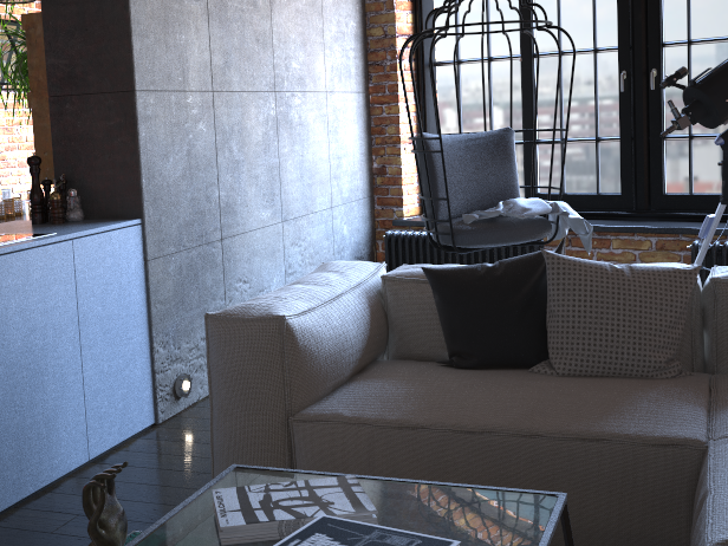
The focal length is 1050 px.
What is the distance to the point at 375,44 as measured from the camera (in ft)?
21.9

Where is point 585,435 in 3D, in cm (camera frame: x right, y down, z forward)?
(56, 41, 276)

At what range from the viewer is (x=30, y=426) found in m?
3.41

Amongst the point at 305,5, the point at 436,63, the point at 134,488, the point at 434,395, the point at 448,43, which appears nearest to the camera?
the point at 434,395

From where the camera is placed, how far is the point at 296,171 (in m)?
5.58

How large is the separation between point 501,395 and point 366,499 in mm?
978

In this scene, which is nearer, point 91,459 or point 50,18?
point 91,459

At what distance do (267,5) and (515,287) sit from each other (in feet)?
8.31

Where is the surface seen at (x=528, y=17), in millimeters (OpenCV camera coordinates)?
(985, -1536, 6328)

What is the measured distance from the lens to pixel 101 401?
12.5 feet

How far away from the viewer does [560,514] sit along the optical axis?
83.4 inches

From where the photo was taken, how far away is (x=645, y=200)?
6082 millimetres

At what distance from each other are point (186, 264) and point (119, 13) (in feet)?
3.55

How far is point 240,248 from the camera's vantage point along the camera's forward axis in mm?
4921

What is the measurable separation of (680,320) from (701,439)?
61 centimetres

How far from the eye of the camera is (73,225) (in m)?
3.94

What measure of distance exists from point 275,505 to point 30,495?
1648 millimetres

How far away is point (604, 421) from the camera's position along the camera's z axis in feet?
9.19

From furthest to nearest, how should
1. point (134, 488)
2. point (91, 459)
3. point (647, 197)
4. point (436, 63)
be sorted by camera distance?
point (436, 63) > point (647, 197) > point (91, 459) > point (134, 488)

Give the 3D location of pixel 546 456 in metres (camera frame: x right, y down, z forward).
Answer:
(0.47, 0.47, 2.78)

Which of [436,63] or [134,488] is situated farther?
[436,63]

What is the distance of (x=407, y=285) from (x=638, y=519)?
1.19 metres

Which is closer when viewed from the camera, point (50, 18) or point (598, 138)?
point (50, 18)
